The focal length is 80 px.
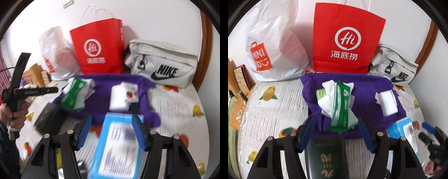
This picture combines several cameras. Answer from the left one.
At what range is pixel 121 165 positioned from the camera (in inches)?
4.07

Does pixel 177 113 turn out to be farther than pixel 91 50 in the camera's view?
No

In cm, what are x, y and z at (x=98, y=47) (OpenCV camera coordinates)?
(-5.0, -18.2, 32.8)

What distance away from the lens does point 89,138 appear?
205mm

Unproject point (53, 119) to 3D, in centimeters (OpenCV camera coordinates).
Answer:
(-17.6, 9.0, 20.6)

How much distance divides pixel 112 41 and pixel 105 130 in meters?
0.307

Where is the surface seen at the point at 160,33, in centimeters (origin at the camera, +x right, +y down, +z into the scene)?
(24.8, -28.4, 29.7)

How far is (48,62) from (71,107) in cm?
30.8

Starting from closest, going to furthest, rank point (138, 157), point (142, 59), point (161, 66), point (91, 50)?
point (138, 157)
point (161, 66)
point (142, 59)
point (91, 50)

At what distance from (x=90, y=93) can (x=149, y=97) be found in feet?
0.748

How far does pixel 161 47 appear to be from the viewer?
9.82 inches

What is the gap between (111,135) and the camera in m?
0.152

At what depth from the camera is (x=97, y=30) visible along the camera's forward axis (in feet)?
0.920

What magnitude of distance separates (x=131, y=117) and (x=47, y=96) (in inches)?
18.08

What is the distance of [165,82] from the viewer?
11.76 inches

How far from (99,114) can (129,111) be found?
0.282 feet

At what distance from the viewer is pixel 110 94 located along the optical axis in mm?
318

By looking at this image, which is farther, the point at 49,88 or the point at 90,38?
the point at 90,38

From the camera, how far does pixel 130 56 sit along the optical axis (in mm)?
347

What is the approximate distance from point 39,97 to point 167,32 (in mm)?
810

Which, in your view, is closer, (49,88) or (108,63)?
(49,88)

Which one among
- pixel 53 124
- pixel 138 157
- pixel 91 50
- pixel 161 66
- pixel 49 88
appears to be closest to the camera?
pixel 138 157

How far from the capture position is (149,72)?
0.309 meters
